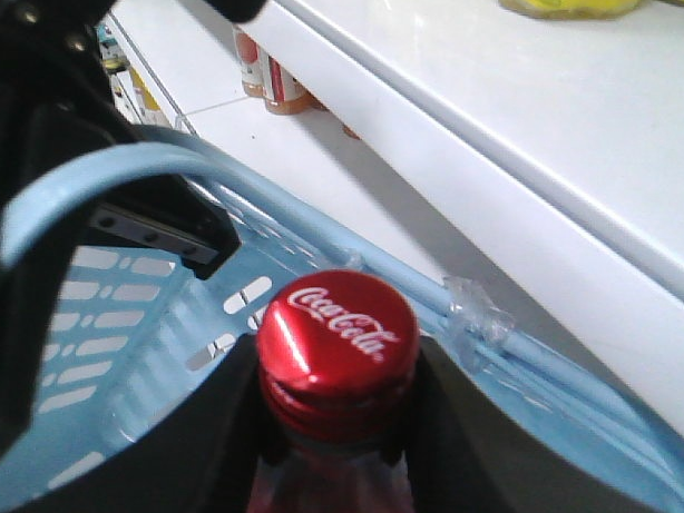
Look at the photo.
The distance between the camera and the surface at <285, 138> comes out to 0.785 m.
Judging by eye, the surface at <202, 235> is 0.202 m from the camera.
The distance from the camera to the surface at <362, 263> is 0.207 m.
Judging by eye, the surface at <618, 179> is 0.190 m from the camera.
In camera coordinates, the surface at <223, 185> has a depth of 0.180 m.
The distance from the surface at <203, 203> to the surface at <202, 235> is 0.013 m.
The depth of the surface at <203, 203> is 0.195 m.
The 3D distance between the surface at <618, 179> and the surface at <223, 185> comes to 0.134 m.
